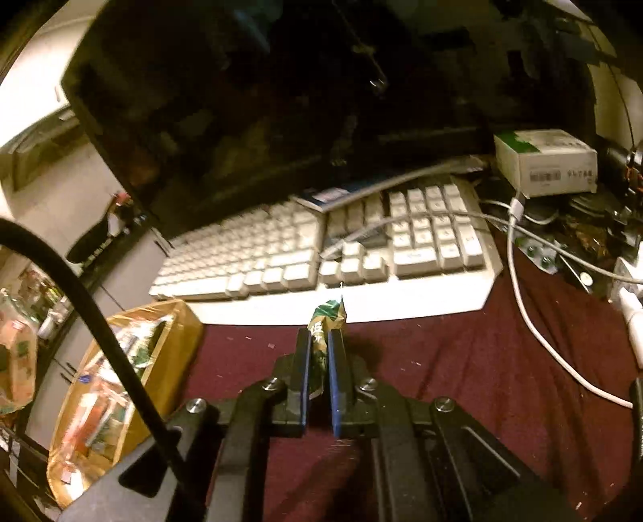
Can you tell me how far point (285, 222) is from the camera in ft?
0.875

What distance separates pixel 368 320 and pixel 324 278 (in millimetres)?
50

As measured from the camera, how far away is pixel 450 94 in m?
0.171

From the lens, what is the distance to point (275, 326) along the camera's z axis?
0.209 meters

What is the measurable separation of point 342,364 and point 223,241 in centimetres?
26.0

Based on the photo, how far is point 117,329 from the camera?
0.287 m

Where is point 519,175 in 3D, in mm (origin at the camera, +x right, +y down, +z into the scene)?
(165, -79, 144)

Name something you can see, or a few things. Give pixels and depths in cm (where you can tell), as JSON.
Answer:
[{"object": "keyboard", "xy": [302, 257], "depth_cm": 22.3}, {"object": "green pea packet", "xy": [326, 321], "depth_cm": 12.5}, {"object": "small white carton", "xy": [547, 161]}, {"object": "dark monitor", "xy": [281, 100], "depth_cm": 21.2}]

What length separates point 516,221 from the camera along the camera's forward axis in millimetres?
149

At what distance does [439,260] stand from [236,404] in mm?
161

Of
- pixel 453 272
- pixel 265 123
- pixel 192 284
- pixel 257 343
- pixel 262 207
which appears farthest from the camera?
pixel 262 207

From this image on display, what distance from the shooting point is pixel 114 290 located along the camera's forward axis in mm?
742

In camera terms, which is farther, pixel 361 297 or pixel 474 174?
pixel 474 174

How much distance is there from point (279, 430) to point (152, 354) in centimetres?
19.8

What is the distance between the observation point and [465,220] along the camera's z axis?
17.3 cm

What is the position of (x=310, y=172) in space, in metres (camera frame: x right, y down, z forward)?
(-0.011, -0.113, 0.271)

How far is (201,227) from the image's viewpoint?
1.166 ft

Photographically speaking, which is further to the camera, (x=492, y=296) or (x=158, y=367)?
(x=158, y=367)
